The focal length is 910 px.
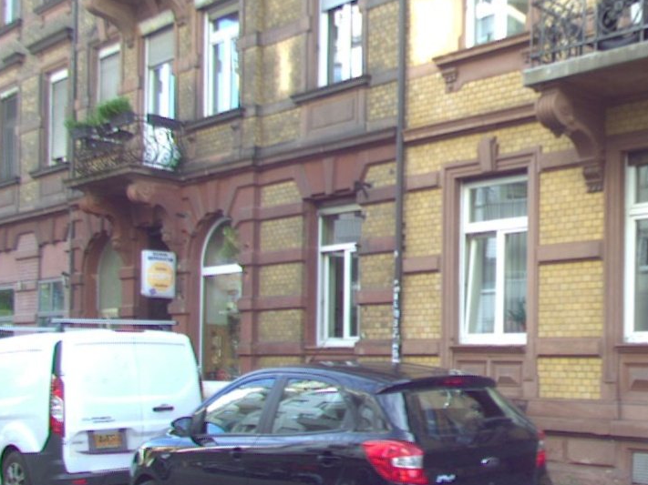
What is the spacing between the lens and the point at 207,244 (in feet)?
53.3

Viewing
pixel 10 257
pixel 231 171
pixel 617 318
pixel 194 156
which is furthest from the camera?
pixel 10 257

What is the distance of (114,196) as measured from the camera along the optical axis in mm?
17499

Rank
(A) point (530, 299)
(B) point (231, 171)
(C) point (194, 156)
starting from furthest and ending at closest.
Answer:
(C) point (194, 156)
(B) point (231, 171)
(A) point (530, 299)

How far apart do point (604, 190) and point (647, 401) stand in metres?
2.32

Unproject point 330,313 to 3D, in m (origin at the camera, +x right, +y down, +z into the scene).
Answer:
(0.14, 1.07, 14.28)

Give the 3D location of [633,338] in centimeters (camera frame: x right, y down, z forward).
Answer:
(339, 100, 953)

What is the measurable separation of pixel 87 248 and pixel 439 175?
9.42 m

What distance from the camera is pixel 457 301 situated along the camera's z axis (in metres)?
11.5

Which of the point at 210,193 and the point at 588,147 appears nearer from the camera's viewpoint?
the point at 588,147

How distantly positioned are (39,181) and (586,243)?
14.2 meters

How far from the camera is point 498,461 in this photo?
18.6ft

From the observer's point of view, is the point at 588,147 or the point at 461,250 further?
the point at 461,250

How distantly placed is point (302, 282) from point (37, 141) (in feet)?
31.7

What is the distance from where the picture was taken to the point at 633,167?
9823 millimetres

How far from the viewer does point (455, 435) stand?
5.55m

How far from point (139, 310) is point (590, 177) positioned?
394 inches

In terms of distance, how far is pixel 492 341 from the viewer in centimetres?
1108

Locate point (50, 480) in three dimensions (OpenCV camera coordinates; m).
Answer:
(-2.47, 2.16, 8.86)

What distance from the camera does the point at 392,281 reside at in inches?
488

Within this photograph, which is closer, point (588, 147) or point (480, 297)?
point (588, 147)

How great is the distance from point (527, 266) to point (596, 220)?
1.72 meters

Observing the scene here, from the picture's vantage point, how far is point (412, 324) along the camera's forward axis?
12.0 meters
